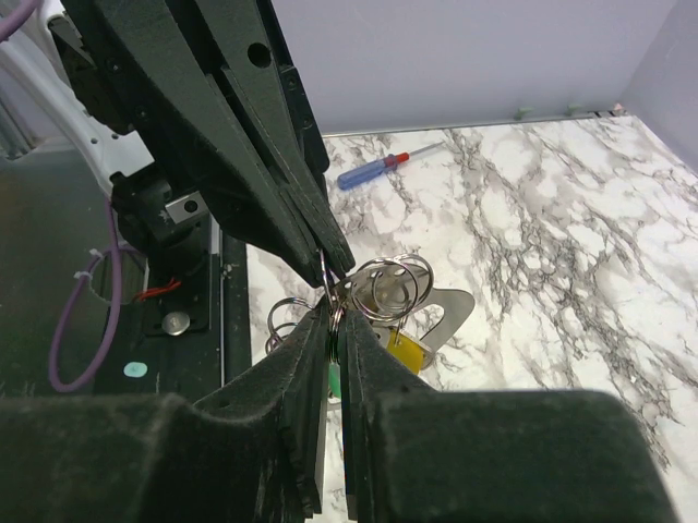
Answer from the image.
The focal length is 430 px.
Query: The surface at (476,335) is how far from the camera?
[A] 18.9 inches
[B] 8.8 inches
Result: A
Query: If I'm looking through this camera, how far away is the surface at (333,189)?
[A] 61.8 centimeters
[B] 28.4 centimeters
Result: A
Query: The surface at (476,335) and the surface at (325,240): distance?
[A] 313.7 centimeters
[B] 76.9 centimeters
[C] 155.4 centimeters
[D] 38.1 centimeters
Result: D
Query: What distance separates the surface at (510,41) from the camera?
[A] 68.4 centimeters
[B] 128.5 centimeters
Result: A
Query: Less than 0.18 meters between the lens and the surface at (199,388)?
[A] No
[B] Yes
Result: A
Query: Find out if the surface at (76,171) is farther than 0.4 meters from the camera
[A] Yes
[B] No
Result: A
